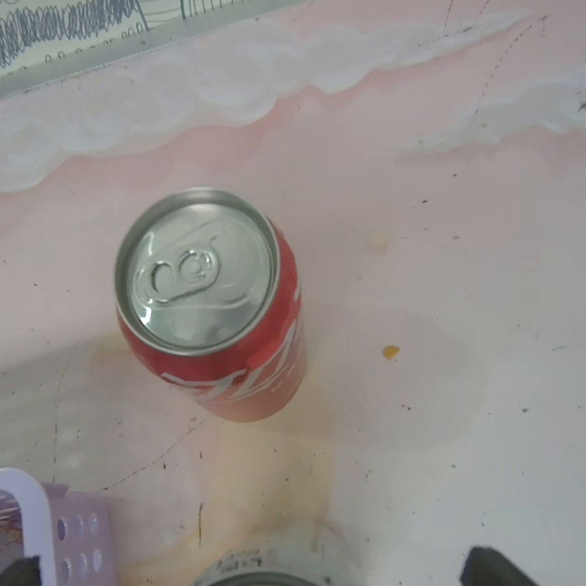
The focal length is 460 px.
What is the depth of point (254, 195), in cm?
28.6
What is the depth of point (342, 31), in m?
0.316
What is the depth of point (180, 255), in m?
0.149
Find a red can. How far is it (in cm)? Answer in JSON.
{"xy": [209, 296], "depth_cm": 14.5}
